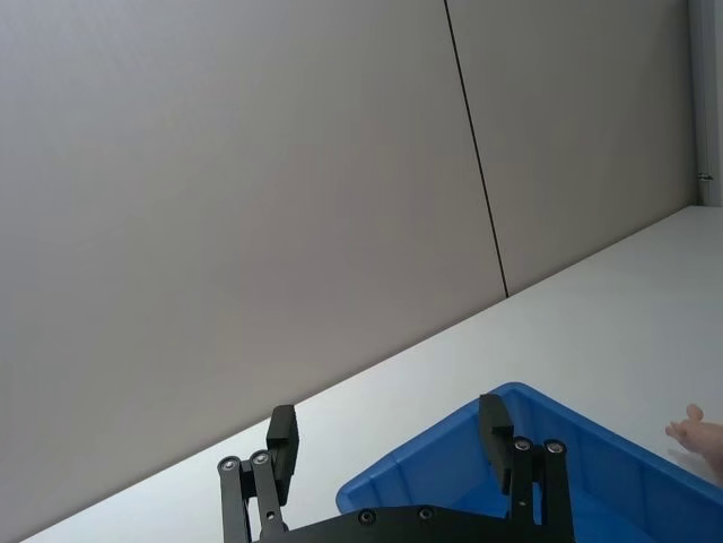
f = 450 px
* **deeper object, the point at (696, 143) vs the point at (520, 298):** the point at (696, 143)
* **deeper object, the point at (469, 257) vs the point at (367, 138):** the point at (469, 257)
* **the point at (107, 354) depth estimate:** 48.3 cm
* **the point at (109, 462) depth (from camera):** 50.4 cm
